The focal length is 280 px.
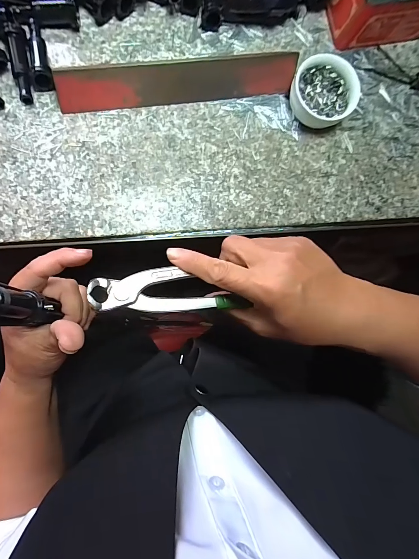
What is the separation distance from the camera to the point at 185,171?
0.331 m

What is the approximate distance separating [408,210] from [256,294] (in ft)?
0.946

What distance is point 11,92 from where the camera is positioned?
291mm

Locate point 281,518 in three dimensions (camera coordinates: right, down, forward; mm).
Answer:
(42, 151, 175)

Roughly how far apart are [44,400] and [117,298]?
135mm

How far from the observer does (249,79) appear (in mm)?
356

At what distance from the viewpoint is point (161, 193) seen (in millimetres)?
319

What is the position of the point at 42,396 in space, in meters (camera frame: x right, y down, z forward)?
(-0.157, 0.109, 0.230)

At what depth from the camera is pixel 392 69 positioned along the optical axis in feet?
1.391

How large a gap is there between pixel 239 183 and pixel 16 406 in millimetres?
326

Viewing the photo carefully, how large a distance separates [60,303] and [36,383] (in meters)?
0.079

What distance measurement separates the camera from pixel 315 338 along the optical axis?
23.1cm

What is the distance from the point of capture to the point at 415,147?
0.417 m

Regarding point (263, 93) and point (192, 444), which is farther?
point (263, 93)

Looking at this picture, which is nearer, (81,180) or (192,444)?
(192,444)

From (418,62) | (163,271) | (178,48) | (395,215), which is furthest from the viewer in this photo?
(418,62)

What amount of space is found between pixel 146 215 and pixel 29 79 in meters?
0.183

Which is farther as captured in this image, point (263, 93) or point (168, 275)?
point (263, 93)

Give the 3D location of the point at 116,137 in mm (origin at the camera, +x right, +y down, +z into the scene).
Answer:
(-108, -153, 314)

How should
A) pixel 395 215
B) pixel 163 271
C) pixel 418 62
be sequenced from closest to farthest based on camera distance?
pixel 163 271 → pixel 395 215 → pixel 418 62

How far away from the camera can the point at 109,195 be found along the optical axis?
11.94 inches

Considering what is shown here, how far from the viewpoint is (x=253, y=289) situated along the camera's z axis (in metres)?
0.213

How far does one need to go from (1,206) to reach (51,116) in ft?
0.365
